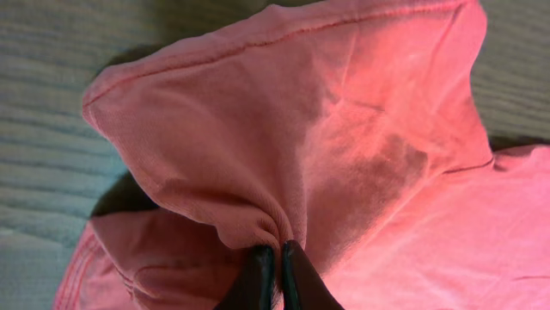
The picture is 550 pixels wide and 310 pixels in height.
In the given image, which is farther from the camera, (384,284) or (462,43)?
(384,284)

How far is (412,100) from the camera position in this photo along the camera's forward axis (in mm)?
164

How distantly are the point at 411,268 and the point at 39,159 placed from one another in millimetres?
245

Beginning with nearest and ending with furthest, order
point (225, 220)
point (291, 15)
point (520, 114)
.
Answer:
point (225, 220) → point (291, 15) → point (520, 114)

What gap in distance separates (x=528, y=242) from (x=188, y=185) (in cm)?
28.8

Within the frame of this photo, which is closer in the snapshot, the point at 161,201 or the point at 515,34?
the point at 161,201

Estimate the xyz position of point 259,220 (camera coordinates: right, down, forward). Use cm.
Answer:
(-0.7, 2.5, 11.0)

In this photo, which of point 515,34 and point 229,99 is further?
point 515,34

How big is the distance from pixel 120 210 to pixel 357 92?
0.14 metres

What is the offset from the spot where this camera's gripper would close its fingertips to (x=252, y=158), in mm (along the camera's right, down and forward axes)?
(-11, -32, 43)

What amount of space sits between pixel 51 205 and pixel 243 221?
0.351ft

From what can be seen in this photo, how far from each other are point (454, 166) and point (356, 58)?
10.5 cm

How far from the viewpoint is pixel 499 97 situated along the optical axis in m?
0.19

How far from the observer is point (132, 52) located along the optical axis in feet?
0.42

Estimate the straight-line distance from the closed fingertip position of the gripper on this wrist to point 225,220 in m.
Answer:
0.03

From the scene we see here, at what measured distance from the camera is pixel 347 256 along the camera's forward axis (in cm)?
18.1

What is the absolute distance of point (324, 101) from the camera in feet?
0.48

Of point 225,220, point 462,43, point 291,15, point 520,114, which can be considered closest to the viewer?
point 225,220

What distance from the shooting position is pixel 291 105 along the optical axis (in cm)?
14.3

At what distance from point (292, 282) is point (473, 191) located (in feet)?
0.63

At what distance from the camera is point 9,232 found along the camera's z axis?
14.0cm

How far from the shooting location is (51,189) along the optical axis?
13.8cm

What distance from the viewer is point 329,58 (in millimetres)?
142

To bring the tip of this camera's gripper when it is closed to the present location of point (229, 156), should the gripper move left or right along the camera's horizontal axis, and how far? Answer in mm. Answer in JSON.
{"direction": "left", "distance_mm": 22}

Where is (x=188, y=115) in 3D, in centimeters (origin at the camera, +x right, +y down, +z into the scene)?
(-4.1, -1.9, 13.0)

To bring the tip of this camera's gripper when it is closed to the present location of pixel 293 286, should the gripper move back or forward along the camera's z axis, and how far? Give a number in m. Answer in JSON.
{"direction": "back", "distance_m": 0.030}

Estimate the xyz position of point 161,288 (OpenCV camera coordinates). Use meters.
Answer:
(-0.056, 0.064, 0.133)
